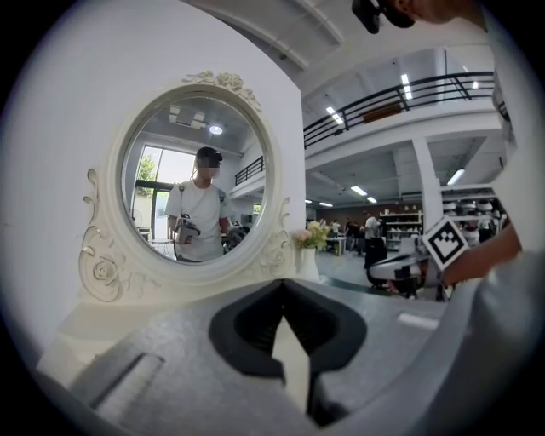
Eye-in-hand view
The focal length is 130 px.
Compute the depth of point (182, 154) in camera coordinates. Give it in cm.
Roughly 30.7cm
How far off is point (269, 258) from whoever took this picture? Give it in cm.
Roughly 43.4cm
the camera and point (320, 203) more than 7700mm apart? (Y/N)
N
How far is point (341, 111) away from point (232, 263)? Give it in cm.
Roughly 353.1cm
